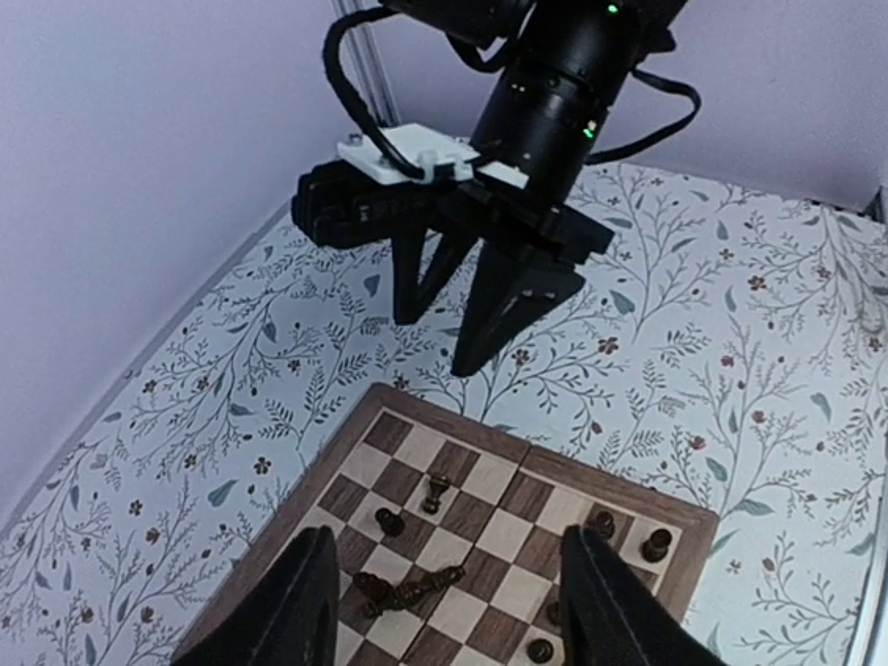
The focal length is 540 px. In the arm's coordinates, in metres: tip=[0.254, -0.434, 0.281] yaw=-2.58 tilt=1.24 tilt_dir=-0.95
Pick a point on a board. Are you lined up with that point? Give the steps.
Board: at (509, 504)
Where the gripper would land if it went straight down: (529, 659)
Error right in the picture ≈ -0.006 m
Error up in the picture ≈ 0.104 m
Picture right, in the arm's axes = (cos(yaw), sin(yaw)) = (cos(-2.58), sin(-2.58)) = (-0.846, -0.533)
Picture up, in the arm's axes = (-sin(yaw), cos(yaw)) = (0.533, -0.846)
Move = error right × picture right + error up × picture up = -0.006 × (-0.846, -0.533) + 0.104 × (0.533, -0.846) = (0.061, -0.085) m
Target = tip + move = (0.254, -0.434) + (0.061, -0.085) = (0.315, -0.519) m
Distance to move = √(0.061² + (-0.085)²) = 0.105 m
Lined up (within 0.02 m)? 0.105 ≥ 0.02, so no
